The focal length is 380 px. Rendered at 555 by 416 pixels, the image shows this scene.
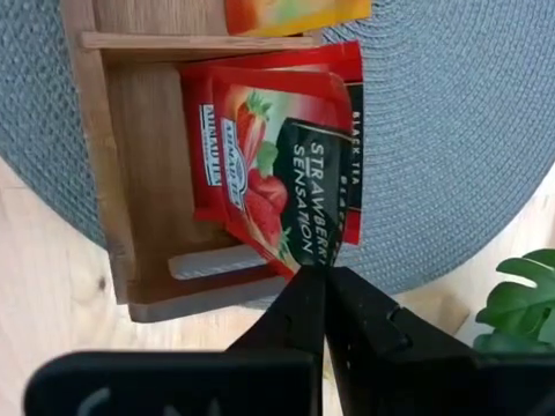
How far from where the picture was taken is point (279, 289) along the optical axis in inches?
5.10

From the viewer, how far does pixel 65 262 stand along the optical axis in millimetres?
166

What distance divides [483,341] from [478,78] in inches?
5.82

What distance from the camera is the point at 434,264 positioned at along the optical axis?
24.2 cm

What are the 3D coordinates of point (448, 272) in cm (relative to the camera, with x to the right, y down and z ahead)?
(11.4, 4.3, 24.9)

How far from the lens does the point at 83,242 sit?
0.166 metres

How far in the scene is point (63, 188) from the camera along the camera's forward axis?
0.156m

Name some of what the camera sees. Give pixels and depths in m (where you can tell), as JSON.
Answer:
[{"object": "tray", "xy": [112, 173], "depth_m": 0.116}, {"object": "red packet", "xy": [290, 173]}]

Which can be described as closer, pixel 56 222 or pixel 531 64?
pixel 56 222

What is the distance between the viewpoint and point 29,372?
0.565 ft

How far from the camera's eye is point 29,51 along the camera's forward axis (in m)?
0.140

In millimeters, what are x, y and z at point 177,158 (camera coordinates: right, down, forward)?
(-43, -21, 163)

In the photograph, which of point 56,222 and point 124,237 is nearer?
point 124,237

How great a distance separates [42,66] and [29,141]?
0.029 m

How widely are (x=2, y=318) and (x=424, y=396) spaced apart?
18.0 centimetres

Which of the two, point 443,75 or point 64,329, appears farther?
point 443,75

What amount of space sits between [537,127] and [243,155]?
0.716ft

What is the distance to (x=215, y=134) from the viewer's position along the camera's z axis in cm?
14.2
